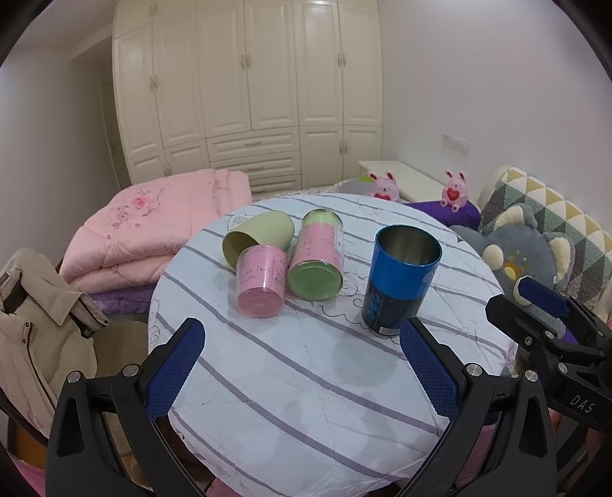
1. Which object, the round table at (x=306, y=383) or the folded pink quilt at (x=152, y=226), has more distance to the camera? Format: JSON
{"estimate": "folded pink quilt"}
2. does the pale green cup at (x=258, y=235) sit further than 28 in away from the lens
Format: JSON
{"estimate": false}
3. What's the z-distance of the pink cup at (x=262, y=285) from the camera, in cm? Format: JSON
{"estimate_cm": 25.0}
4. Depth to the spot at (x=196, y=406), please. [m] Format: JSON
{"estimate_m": 0.173}
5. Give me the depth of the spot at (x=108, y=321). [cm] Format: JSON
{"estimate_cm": 57.7}
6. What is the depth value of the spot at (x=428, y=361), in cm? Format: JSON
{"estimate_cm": 7.9}
